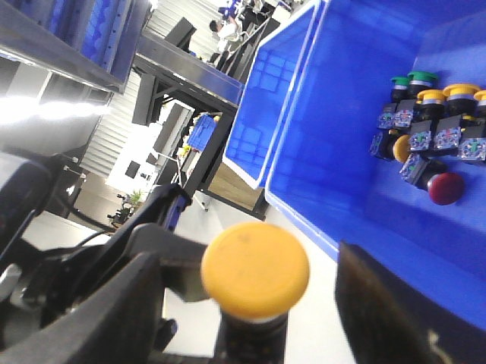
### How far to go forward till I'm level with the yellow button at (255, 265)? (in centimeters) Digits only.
1.2

